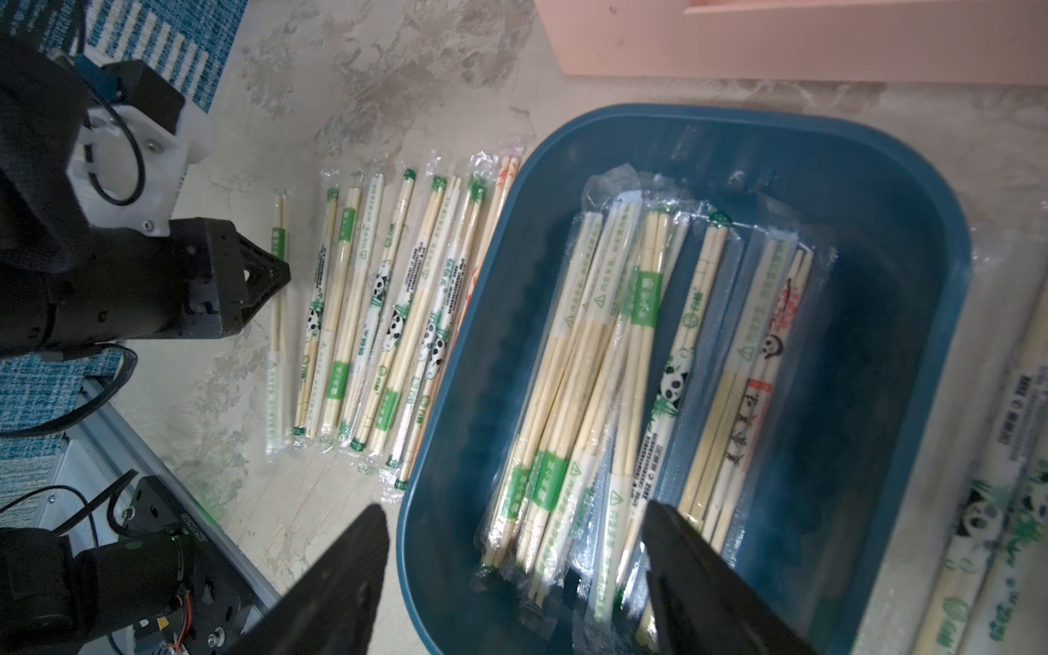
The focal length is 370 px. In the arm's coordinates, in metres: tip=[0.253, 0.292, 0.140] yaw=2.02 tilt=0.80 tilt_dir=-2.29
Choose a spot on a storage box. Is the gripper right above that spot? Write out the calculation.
Storage box: pixel (907, 272)
Spot straight below the gripper: (596, 482)
Gap right in the picture ≈ 0.119 m
Gap up in the picture ≈ 0.075 m
Picture right, in the arm's axes = (cos(yaw), sin(yaw)) = (cos(2.02), sin(2.02)) = (-0.434, 0.901)
Picture up, in the arm's axes = (-sin(yaw), cos(yaw)) = (-0.901, -0.434)
Move = gap right × picture right + gap up × picture up = 0.119 × (-0.434, 0.901) + 0.075 × (-0.901, -0.434) = (-0.119, 0.075) m
Target = tip + move = (0.253, 0.292) + (-0.119, 0.075) = (0.134, 0.367) m
Distance to move = √((-0.119)² + 0.075²) = 0.141 m
Lined up (within 0.02 m)? 0.141 ≥ 0.02, so no
